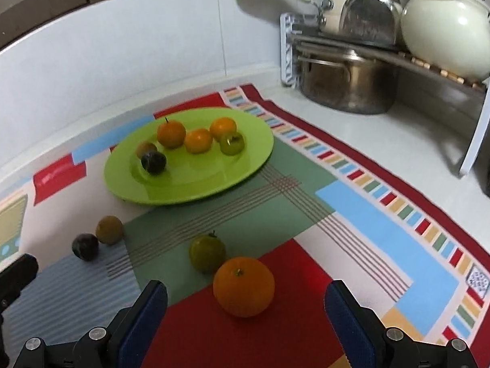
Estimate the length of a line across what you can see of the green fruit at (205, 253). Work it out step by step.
Actual size ≈ 2.9 cm
Endpoints: (192, 265), (221, 241)
Apparent size = √((221 − 192)² + (265 − 241)²) = 38 px
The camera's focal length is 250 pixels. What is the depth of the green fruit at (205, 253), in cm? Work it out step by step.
Depth = focal length × actual size / apparent size = 250 × 2.9 / 38 = 19.1 cm
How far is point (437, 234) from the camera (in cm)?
19.7
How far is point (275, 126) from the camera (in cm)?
35.5
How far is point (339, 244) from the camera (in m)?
0.20
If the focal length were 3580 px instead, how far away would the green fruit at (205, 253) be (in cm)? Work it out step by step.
Depth = focal length × actual size / apparent size = 3580 × 2.9 / 38 = 273.2 cm
